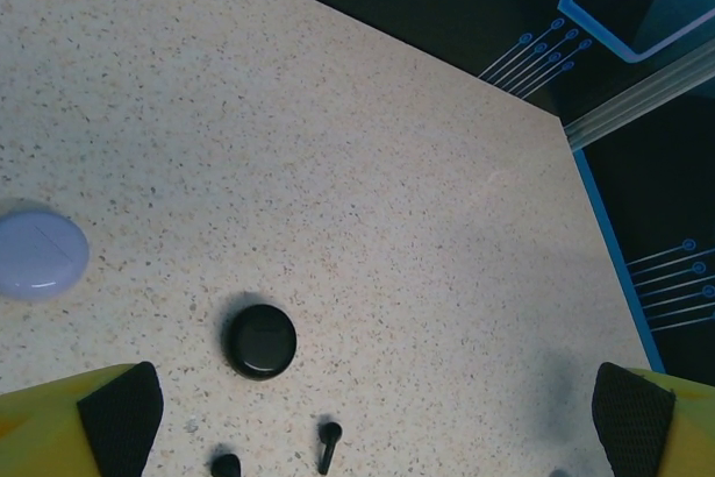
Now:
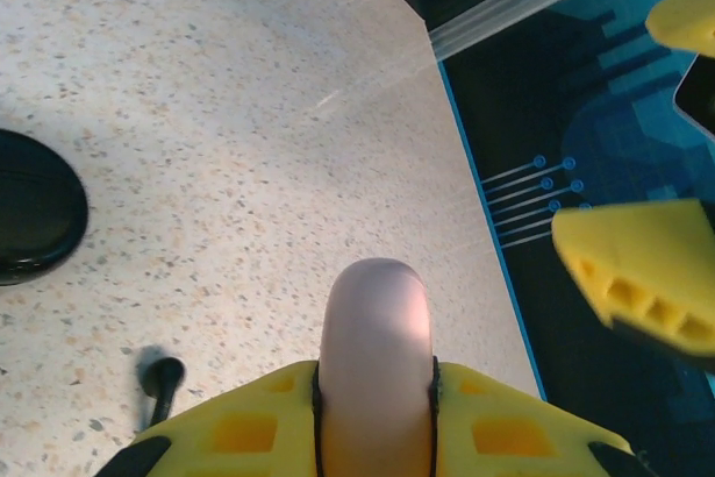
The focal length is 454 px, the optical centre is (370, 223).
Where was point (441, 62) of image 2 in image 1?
[580, 150]
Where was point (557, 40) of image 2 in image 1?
[701, 122]
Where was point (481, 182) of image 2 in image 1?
[627, 264]
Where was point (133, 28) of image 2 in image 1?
[319, 219]
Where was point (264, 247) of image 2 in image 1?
[396, 350]
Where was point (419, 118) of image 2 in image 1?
[545, 218]
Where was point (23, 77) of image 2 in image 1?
[269, 267]
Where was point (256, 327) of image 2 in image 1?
[387, 405]
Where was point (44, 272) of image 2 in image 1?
[278, 374]
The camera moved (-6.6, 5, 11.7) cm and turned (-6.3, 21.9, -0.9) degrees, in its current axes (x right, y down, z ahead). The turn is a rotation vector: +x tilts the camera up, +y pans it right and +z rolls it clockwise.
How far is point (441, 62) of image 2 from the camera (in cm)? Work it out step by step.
In image 1: (580, 150)
Lens distortion: small
Corrected for the turn = (580, 150) rotated by (6.3, -21.9, 0.9) degrees = (397, 108)
Disparity in y = 108 − 62 = 46 px
Pixels from centre = 108 − 223 = -115 px
Depth = (focal length × move down − pixels from centre × move ahead) / disparity = (454 × 5 − (-115) × 11.7) / 46 = (2270 − (-1345.5)) / 46 = 3615.5 / 46 = 78.6 cm
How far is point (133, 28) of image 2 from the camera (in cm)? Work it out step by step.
In image 1: (319, 219)
Lens distortion: small
Corrected for the turn = (319, 219) rotated by (6.3, -21.9, 0.9) degrees = (125, 162)
Disparity in y = 162 − 28 = 134 px
Pixels from centre = 162 − 223 = -61 px
Depth = (focal length × move down − pixels from centre × move ahead) / disparity = (454 × 5 − (-61) × 11.7) / 134 = (2270 − (-713.7)) / 134 = 2983.7 / 134 = 22.3 cm
